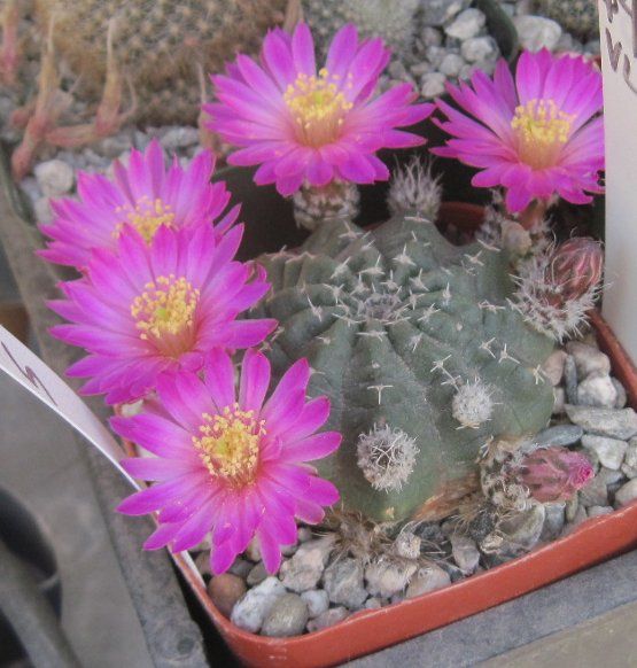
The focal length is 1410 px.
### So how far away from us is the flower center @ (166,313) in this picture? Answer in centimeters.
23.4 cm

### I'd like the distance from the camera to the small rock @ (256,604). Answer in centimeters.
24.2 cm

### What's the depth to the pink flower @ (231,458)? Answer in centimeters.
22.4 cm

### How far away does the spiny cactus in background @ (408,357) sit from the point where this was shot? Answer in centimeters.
23.4 cm

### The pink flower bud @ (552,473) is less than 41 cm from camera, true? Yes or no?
Yes

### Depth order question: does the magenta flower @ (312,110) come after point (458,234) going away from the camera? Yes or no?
No

